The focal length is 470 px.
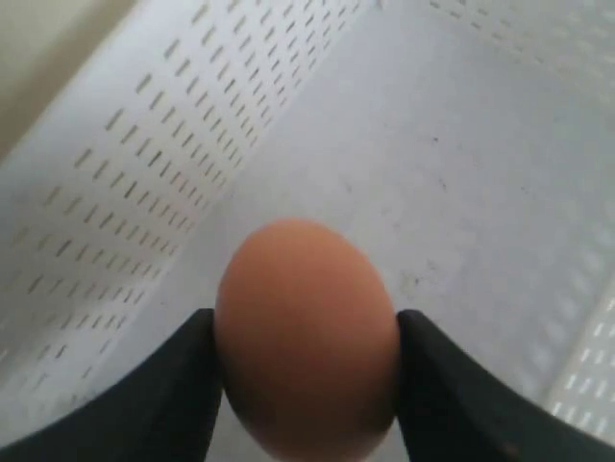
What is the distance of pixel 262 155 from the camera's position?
175 mm

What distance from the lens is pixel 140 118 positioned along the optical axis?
0.354 feet

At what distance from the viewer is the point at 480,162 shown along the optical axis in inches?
6.67

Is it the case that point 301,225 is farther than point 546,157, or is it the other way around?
point 546,157

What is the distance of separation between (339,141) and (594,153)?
0.294 ft

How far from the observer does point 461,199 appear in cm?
16.7

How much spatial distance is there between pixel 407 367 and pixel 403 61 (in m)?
0.119

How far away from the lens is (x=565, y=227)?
16.3 centimetres

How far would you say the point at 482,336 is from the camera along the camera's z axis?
15.6 cm

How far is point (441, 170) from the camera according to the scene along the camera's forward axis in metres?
0.169

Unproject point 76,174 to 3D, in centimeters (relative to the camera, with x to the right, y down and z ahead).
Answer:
(-4.8, -0.8, 9.9)

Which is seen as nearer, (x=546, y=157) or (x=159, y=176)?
(x=159, y=176)

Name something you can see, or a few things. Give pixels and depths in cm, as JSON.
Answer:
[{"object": "brown egg", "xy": [305, 318], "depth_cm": 9.2}]

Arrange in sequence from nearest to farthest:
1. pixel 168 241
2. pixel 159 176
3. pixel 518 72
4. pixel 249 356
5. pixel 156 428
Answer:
1. pixel 156 428
2. pixel 249 356
3. pixel 159 176
4. pixel 168 241
5. pixel 518 72

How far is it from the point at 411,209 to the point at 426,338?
0.074 m

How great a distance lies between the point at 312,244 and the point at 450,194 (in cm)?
8.4

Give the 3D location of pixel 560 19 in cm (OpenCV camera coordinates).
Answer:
(8.2, -6.2, 15.3)

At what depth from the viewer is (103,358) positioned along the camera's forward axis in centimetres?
15.8
